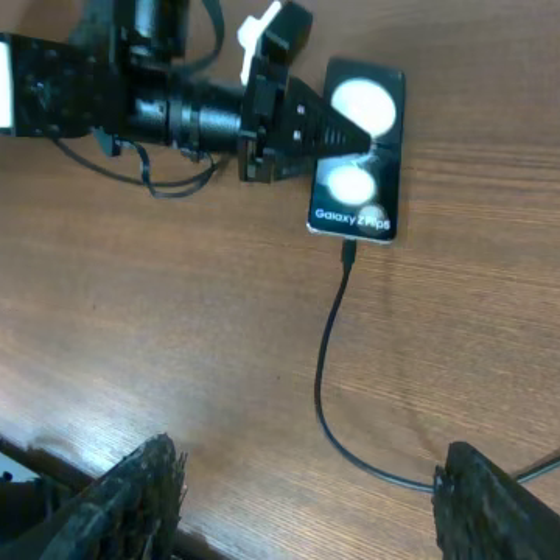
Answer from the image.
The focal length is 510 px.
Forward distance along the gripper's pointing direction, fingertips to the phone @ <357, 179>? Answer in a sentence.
Along where the gripper points, the separation between its tips and the phone @ <357, 179> is 34 centimeters.

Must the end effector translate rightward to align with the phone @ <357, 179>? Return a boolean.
true

